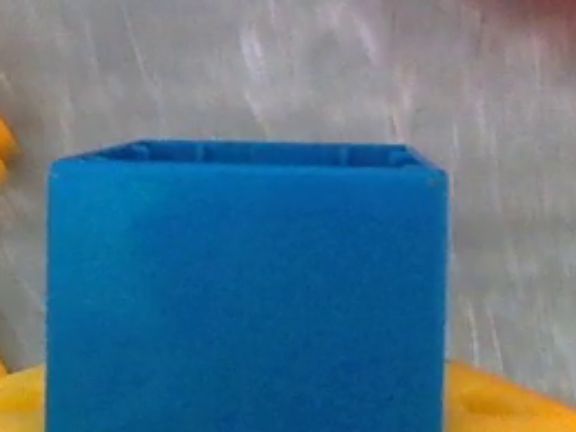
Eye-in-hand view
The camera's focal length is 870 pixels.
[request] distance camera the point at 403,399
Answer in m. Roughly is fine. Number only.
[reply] 0.07
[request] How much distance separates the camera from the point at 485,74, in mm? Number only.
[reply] 180
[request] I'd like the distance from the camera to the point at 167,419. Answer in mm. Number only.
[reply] 66
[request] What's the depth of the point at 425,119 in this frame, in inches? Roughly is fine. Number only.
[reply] 7
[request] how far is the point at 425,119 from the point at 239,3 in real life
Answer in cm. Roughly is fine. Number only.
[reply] 5
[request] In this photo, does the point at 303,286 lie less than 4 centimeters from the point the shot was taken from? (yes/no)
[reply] no
